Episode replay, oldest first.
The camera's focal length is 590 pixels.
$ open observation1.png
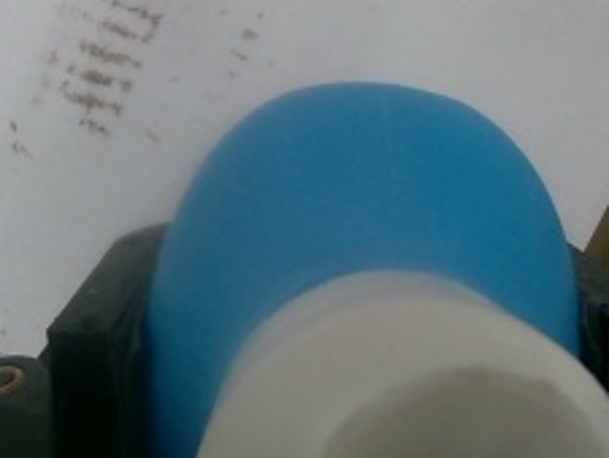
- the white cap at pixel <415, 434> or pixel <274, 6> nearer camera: white cap at pixel <415, 434>
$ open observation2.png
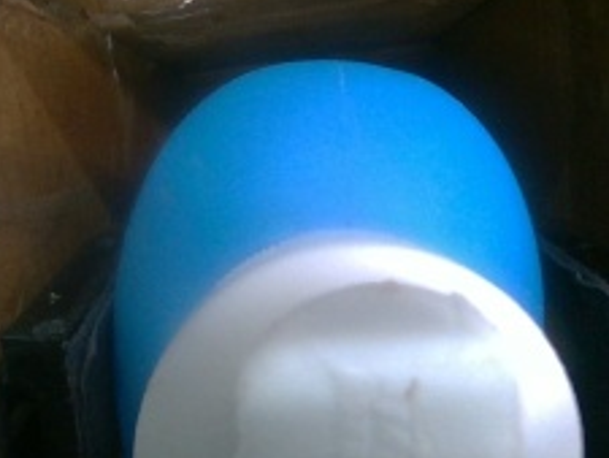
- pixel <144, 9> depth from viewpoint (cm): 10.9
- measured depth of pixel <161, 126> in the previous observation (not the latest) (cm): 26.7
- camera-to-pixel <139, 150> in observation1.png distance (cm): 26.8
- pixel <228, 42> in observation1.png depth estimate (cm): 26.4
